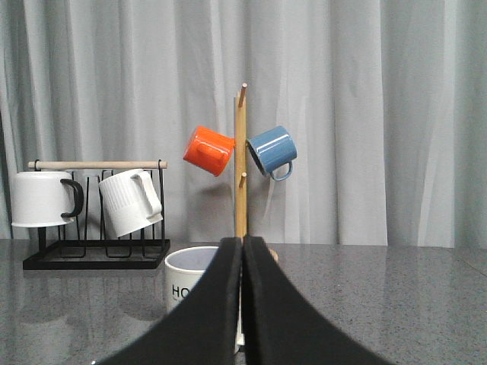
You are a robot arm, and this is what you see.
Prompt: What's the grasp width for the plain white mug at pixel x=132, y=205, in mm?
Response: Something like 87 mm.

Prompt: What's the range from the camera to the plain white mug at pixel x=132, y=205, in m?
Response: It's roughly 0.630 m from the lens.

